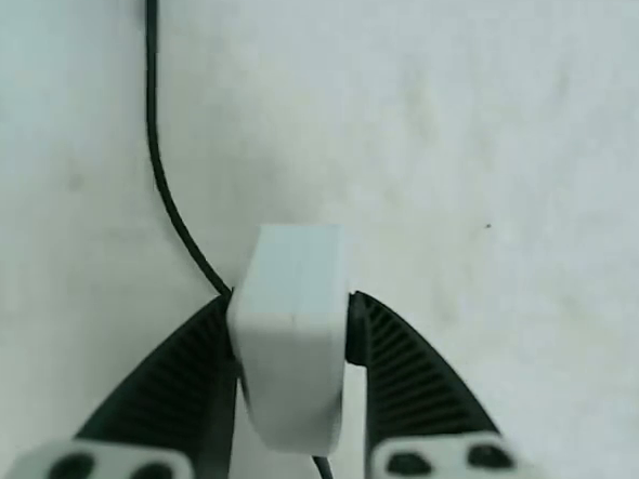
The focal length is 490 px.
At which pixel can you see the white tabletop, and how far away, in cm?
(526,124), 15.0 cm

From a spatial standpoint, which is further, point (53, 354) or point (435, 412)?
point (53, 354)

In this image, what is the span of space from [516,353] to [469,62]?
3.65 inches

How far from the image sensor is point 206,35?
0.170 metres

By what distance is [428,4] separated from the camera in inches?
6.09

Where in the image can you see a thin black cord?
(158, 168)

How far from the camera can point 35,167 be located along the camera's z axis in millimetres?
187

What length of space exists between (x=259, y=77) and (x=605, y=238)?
121 millimetres

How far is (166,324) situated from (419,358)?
0.109 m

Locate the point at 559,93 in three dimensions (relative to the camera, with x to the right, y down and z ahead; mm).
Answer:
(72, -44, 148)

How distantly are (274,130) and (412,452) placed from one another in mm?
118

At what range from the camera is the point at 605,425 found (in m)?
0.151

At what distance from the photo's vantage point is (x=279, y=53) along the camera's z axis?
0.165 m

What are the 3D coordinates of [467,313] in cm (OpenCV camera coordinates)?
(4.8, 2.4, 15.7)

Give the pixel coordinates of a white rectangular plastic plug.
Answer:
(288, 350)

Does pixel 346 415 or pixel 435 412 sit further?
pixel 346 415

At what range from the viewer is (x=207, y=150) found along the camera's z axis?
172 millimetres

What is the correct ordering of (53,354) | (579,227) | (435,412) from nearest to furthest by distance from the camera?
1. (435,412)
2. (579,227)
3. (53,354)

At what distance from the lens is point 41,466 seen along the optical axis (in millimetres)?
73

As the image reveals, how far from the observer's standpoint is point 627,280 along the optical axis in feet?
0.482
